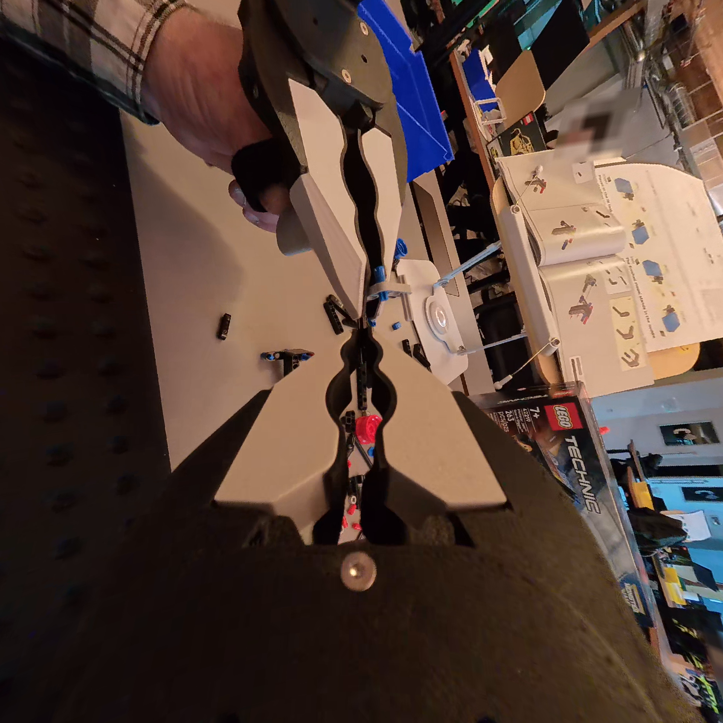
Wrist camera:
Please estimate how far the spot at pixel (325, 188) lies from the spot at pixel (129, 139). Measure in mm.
210
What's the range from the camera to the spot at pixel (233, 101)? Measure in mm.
156
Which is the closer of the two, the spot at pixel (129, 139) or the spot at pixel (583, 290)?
spot at pixel (129, 139)
